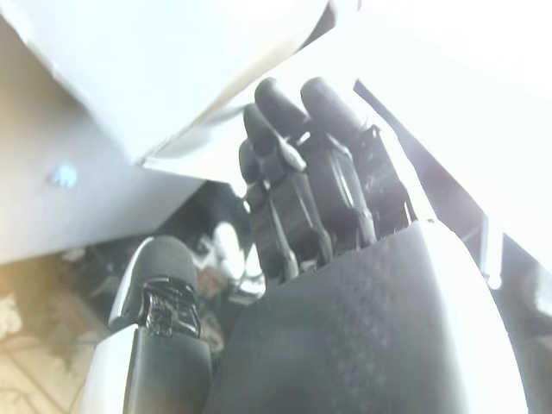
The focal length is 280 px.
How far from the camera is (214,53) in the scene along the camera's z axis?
5.16 inches

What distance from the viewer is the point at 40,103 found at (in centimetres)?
26.6

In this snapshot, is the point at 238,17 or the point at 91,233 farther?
the point at 91,233

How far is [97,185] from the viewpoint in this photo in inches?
17.45

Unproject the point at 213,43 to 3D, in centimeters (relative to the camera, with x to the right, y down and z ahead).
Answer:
(-3.8, -8.2, 13.1)

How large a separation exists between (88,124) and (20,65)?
11.1 cm

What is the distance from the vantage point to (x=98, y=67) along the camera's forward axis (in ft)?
0.452

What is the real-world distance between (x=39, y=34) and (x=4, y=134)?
7.44 inches

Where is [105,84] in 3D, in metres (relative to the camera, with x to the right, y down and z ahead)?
(-0.093, -0.067, 0.138)

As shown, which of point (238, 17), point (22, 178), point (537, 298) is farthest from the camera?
point (537, 298)

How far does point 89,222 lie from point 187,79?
1.642ft

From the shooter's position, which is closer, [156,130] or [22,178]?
[156,130]

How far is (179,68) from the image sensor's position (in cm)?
13.3

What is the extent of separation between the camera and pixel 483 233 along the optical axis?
46.3 centimetres

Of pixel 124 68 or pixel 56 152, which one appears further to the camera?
pixel 56 152

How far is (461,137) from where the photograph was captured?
41.0 centimetres

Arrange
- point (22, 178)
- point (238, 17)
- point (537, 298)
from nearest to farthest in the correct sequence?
point (238, 17), point (22, 178), point (537, 298)

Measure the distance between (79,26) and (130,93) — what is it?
0.145 ft

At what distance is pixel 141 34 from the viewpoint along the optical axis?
134mm

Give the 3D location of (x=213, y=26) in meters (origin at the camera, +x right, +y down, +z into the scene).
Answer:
(-0.038, -0.090, 0.130)

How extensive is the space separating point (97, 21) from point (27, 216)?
367mm

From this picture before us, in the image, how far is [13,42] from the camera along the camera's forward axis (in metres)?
0.208

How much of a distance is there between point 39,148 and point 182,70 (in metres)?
0.286
